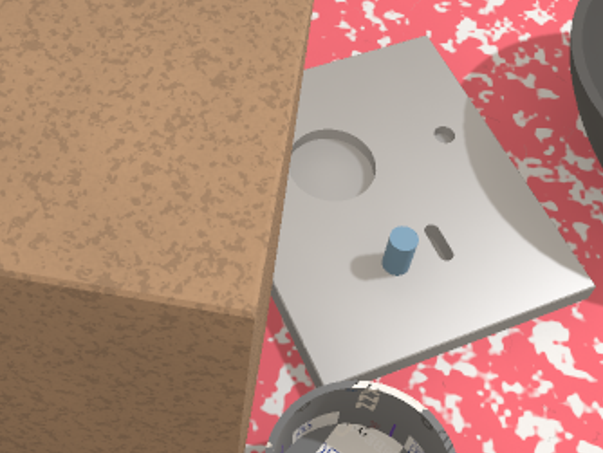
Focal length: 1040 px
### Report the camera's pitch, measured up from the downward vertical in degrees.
roughly 33°

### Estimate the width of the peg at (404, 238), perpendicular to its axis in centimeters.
roughly 1 centimetre

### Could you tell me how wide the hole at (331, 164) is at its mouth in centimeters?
roughly 3 centimetres

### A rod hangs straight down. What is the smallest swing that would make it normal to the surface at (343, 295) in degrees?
roughly 0°

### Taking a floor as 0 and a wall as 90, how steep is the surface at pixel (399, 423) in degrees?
roughly 87°

